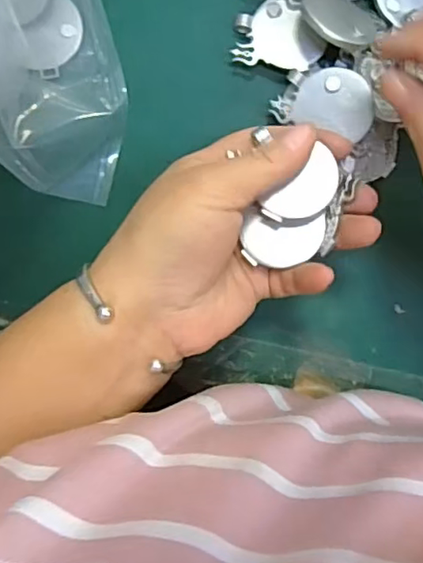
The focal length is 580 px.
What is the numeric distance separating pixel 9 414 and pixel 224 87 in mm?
183

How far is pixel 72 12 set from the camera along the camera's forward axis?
29.0cm

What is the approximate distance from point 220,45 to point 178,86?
31mm

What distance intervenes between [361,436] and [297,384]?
72 millimetres

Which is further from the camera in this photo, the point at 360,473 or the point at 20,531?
the point at 360,473

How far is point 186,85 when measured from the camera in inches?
11.73

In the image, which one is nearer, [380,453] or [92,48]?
[380,453]

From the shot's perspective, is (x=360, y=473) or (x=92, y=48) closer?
(x=360, y=473)

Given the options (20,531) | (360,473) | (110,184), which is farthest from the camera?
(110,184)

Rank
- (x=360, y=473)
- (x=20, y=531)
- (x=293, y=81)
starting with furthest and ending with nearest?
1. (x=293, y=81)
2. (x=360, y=473)
3. (x=20, y=531)

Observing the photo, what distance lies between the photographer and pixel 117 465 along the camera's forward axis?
0.209m

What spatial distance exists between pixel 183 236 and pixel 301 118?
0.100 metres

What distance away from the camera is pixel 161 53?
294 millimetres

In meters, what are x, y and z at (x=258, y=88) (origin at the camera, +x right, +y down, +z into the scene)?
(0.025, -0.101, 0.295)

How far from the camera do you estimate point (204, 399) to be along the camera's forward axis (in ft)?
0.789

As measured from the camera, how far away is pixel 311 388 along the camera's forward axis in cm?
31.6

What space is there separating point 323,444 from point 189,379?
9.2cm

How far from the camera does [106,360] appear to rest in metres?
0.234

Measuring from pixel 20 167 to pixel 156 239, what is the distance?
3.87 inches

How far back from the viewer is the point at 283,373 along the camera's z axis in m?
0.314

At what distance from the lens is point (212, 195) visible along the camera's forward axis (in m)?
0.226

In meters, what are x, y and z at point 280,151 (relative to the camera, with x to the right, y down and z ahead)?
(0.029, -0.055, 0.238)

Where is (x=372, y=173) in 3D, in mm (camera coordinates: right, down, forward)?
(84, -57, 294)
